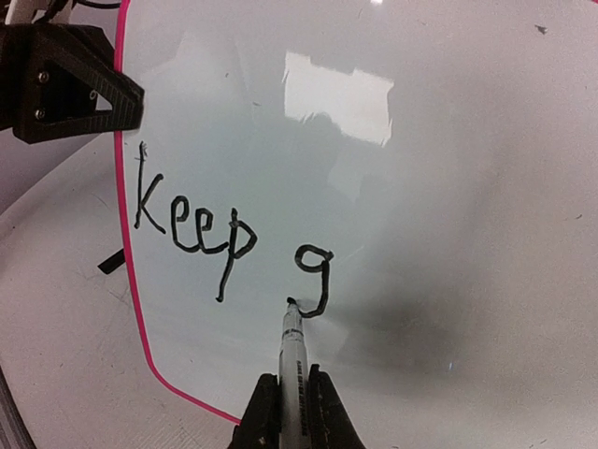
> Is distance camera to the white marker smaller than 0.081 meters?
No.
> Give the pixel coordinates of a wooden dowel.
Not found.
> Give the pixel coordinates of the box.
Not in this picture.
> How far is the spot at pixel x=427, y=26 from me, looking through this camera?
0.087 meters.
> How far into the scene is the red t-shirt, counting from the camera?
Not found.
